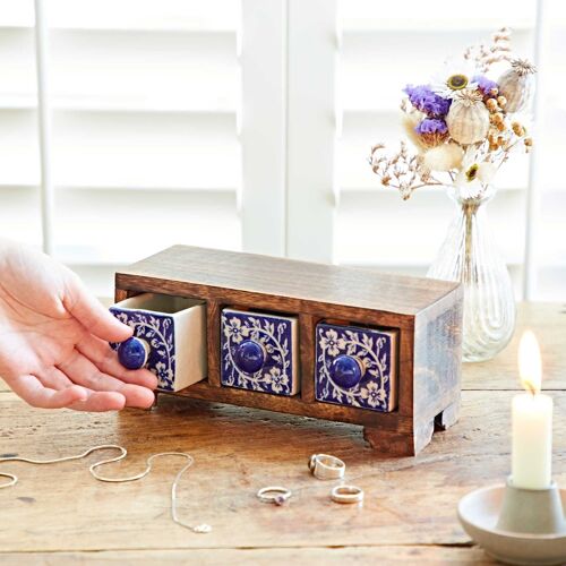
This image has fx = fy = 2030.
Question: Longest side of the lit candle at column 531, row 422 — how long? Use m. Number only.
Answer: 0.10

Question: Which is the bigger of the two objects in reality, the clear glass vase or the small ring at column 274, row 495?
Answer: clear glass vase

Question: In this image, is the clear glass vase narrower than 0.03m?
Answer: no

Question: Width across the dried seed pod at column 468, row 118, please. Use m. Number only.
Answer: 0.04

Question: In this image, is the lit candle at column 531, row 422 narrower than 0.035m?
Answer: yes

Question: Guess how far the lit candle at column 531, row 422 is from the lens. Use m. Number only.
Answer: 1.25

